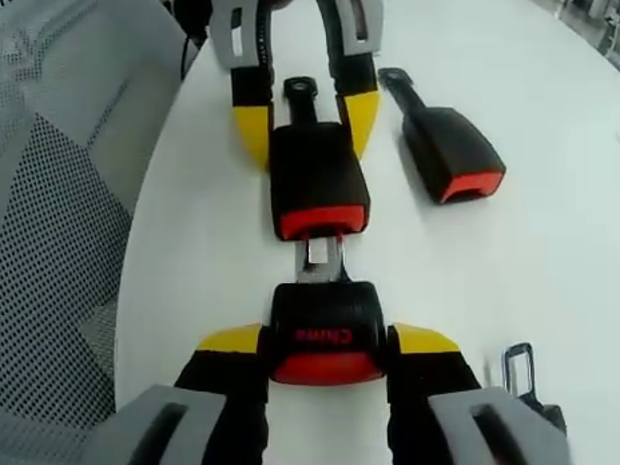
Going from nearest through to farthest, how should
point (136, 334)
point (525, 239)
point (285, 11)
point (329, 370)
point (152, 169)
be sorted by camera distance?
1. point (329, 370)
2. point (136, 334)
3. point (525, 239)
4. point (152, 169)
5. point (285, 11)

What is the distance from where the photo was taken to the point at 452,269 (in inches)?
5.94

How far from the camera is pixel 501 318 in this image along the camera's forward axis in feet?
0.439

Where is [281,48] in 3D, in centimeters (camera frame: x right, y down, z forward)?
(-3.5, -21.2, 27.9)

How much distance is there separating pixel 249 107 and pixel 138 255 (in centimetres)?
11.6

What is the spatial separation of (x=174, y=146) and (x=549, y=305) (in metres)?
0.302

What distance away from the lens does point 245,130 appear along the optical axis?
0.153 metres

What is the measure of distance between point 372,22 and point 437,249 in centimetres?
13.5

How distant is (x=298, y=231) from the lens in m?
0.147

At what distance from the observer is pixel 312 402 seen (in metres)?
0.121

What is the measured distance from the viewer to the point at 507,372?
115 mm

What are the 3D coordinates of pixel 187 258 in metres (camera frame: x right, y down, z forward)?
(-0.073, 0.016, 0.159)

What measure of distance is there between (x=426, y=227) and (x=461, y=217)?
28mm

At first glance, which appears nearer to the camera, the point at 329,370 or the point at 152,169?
the point at 329,370

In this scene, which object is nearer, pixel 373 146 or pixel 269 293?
pixel 269 293

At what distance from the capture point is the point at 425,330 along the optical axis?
0.100 m

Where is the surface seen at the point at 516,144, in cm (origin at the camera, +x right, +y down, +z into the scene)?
(18.9, -7.6, 20.1)

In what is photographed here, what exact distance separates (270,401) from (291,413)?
0.012m

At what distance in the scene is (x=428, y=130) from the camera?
0.555 feet

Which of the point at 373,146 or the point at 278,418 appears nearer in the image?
the point at 278,418

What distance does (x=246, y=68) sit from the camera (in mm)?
128

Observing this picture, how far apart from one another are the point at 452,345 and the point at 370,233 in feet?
0.291

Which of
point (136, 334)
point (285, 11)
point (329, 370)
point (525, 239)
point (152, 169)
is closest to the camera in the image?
point (329, 370)
